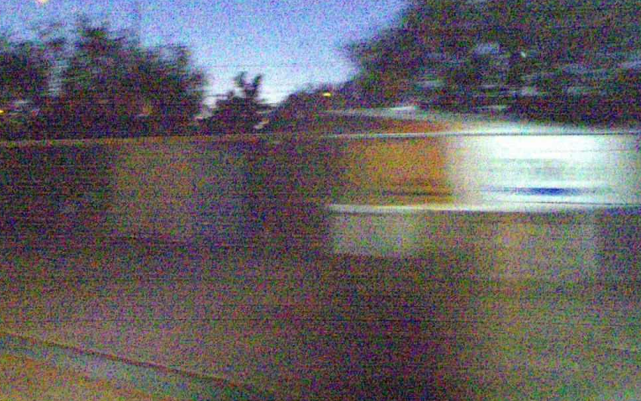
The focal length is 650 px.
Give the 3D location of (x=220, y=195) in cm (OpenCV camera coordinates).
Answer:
(-280, -12, 1782)

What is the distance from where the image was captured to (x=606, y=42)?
14170 mm

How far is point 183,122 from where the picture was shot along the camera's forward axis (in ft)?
69.0

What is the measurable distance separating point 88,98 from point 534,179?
62.7ft

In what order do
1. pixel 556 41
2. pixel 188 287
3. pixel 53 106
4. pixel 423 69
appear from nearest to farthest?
pixel 188 287 < pixel 556 41 < pixel 423 69 < pixel 53 106

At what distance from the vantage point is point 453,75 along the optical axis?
16.1 m

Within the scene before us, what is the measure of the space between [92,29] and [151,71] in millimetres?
3083

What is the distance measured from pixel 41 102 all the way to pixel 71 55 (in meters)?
2.24

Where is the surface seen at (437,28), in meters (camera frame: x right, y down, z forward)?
(2.70, -3.90, 15.54)

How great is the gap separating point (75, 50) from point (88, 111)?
2780 millimetres

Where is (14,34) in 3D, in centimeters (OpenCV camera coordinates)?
(-1276, -662, 2558)

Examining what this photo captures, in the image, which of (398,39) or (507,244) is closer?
(507,244)

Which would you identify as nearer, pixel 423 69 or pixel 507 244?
pixel 507 244

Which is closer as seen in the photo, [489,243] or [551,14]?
[489,243]

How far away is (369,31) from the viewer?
1900 cm

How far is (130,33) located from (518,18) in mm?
14257

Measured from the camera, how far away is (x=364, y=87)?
681 inches

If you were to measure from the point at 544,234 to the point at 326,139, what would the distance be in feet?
4.63

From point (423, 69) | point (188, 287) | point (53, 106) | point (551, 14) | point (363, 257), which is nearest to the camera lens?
point (363, 257)

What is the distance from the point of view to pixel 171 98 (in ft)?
66.2

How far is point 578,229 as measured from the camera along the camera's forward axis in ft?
13.9

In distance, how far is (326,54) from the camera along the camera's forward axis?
4.20 m

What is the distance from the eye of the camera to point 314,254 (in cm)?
425
